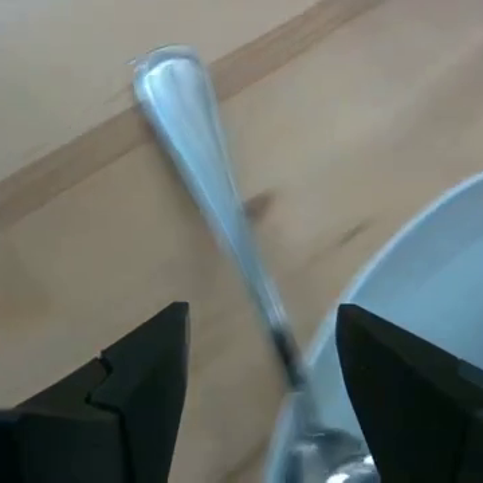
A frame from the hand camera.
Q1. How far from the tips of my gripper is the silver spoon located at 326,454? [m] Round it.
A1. approx. 0.05m

